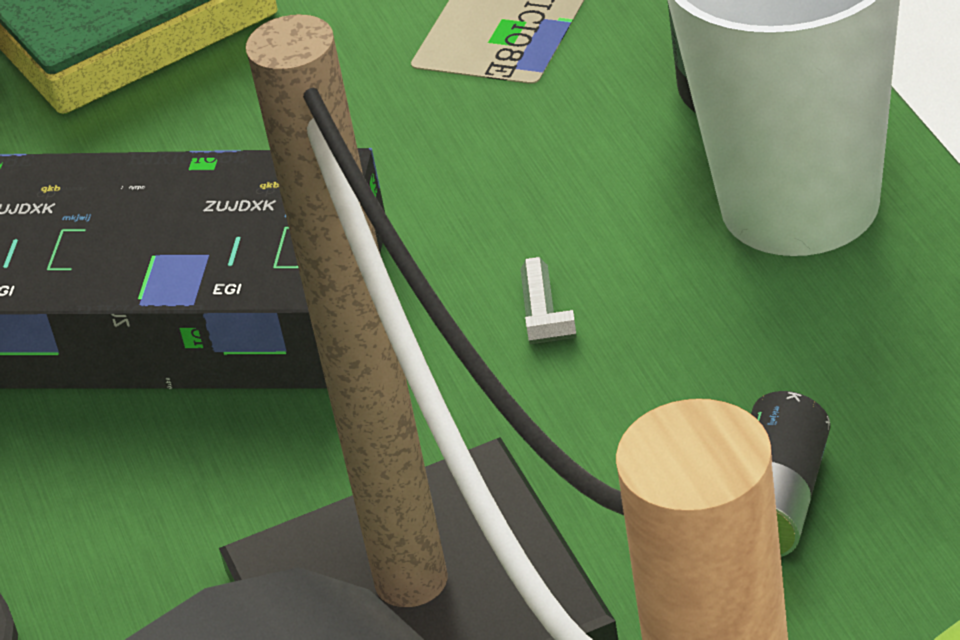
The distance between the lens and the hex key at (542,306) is 0.960 m.
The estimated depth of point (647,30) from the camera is 1.082 m.
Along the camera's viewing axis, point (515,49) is 1.083 m out.
